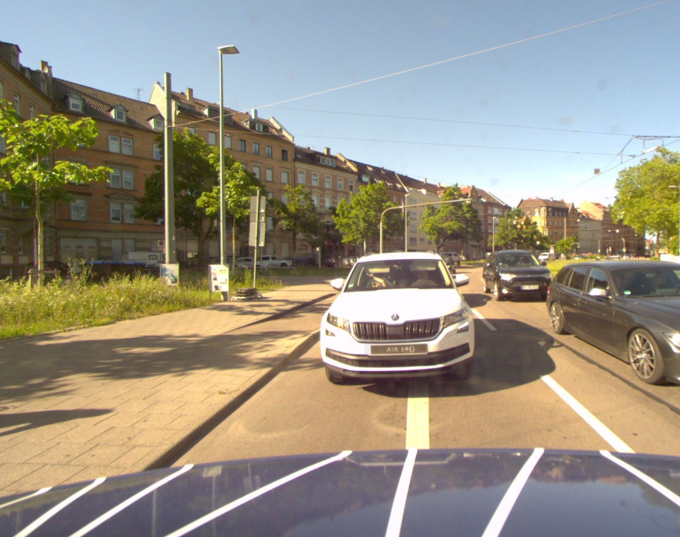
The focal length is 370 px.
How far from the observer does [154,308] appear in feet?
37.8

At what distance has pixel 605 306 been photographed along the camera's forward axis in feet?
14.7

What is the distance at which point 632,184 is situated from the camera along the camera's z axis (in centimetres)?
4893

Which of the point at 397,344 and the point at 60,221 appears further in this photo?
the point at 60,221

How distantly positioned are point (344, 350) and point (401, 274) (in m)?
1.85

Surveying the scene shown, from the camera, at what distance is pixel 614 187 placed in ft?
168

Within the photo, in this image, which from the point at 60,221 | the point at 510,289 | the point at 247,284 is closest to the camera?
the point at 510,289

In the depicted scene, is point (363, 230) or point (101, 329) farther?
point (363, 230)

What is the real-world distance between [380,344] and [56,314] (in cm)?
890

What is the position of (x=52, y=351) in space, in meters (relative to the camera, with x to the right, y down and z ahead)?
(-4.64, 1.39, 7.44)

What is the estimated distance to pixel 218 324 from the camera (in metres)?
9.95

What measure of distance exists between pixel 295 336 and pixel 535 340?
16.1ft

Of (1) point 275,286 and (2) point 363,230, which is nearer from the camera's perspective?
(1) point 275,286

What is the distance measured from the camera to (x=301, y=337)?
8.22m

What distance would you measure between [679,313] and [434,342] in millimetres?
3042

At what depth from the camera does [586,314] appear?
4959 mm

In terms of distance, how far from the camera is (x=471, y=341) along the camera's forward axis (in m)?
4.08

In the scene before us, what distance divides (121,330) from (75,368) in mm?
2942

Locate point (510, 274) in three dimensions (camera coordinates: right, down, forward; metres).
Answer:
(5.41, 0.19, 10.88)

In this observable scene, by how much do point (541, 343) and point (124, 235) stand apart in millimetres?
46807

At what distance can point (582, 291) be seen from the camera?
5.74 m

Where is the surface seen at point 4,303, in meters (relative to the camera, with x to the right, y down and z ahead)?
(-7.02, 0.74, 9.81)

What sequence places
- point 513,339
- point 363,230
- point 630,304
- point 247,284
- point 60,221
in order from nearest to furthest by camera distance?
point 630,304 < point 513,339 < point 247,284 < point 363,230 < point 60,221
